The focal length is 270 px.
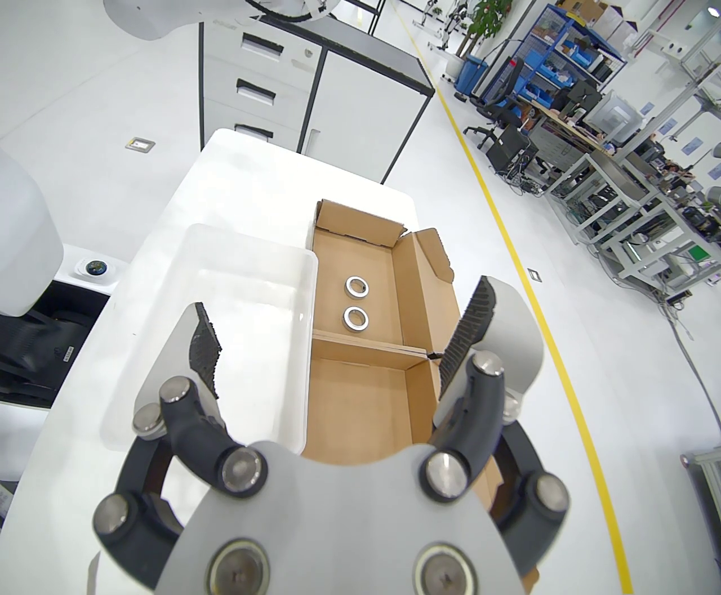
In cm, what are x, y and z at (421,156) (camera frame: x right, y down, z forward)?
(79.0, -137.8, 280.9)

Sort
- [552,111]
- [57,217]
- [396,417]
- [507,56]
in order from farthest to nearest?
[507,56]
[552,111]
[57,217]
[396,417]

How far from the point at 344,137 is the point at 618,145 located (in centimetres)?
453.7

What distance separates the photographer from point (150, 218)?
1.282 metres

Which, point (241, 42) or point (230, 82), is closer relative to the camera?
point (241, 42)

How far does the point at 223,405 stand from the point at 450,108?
5.220m

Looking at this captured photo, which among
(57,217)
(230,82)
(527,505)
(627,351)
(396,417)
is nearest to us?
(527,505)

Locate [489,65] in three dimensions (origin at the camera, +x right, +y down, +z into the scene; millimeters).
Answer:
(2651, -4085, 4703)

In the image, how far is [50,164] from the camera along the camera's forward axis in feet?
4.086

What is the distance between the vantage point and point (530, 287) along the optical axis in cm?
211.6

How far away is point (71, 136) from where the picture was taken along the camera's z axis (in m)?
1.383

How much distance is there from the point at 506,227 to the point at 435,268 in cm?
228.2

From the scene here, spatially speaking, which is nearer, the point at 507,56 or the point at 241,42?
the point at 241,42

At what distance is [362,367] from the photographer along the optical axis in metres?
0.475

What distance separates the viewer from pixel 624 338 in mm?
2213

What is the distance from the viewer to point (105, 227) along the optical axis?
46.11 inches

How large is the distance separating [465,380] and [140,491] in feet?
0.298

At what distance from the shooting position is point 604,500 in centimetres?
126.6

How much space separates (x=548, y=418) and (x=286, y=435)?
1740 millimetres

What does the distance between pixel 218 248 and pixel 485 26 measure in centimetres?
677.5

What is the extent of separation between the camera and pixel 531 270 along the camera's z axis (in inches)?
89.19

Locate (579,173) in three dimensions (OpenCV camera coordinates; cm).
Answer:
(334.8, -162.2, 363.0)

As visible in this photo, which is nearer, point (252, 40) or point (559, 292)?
point (252, 40)
